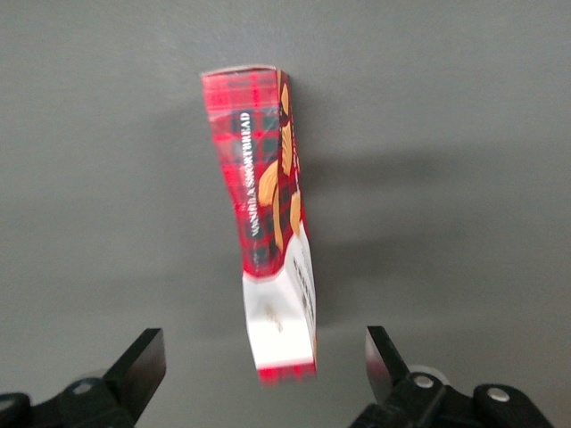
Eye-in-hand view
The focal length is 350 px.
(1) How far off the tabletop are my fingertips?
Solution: ~0.150 metres
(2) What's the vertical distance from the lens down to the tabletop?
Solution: ~0.289 metres
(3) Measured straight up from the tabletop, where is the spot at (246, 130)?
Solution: ~0.109 metres
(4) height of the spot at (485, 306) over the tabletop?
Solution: ~0.000 metres
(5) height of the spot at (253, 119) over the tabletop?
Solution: ~0.109 metres
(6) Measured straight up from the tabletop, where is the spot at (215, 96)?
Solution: ~0.110 metres
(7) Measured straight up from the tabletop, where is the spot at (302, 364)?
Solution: ~0.099 metres
